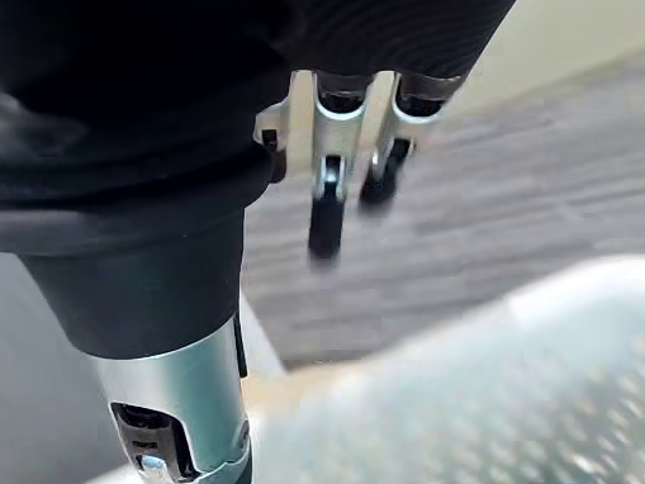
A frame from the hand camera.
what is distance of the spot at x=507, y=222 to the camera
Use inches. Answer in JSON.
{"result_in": 36.5}
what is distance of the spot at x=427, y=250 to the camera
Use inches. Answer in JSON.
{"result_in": 36.3}
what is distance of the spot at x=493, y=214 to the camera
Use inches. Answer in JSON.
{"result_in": 37.4}
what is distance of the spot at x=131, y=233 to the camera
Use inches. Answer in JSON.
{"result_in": 1.8}
